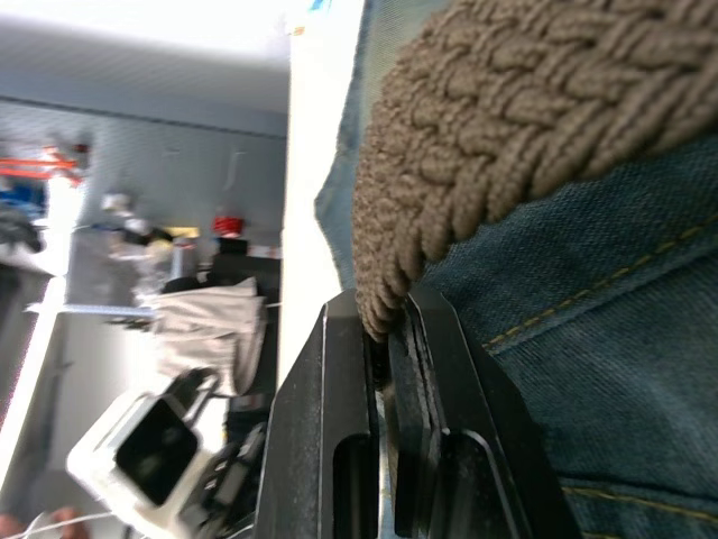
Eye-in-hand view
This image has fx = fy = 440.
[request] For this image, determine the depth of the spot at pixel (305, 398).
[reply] around 6.3 cm
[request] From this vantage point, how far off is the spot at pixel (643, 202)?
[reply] around 8.6 cm
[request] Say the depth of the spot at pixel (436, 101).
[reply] around 6.1 cm
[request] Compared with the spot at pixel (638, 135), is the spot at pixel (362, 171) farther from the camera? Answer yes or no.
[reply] yes
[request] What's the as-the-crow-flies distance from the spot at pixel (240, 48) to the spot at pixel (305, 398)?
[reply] around 92.0 cm
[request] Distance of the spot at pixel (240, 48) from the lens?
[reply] around 84.3 cm
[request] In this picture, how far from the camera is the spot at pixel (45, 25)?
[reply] around 82.6 cm
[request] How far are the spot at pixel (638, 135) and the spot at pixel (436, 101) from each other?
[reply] around 2.6 cm
